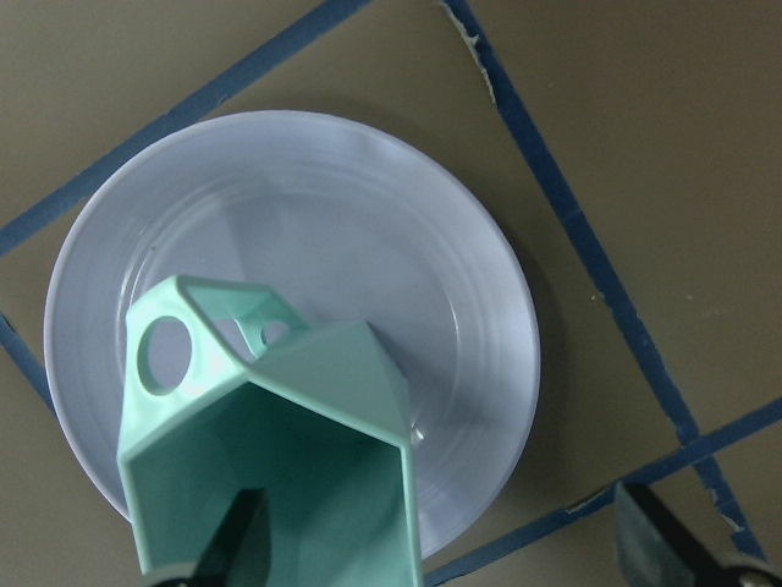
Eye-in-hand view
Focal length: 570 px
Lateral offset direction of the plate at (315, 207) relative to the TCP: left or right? left
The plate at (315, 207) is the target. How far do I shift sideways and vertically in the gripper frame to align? left by 0.046m, up by 0.085m
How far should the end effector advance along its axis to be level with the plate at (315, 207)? 0.084m
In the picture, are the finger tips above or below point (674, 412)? below
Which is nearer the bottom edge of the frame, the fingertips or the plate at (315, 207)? the fingertips
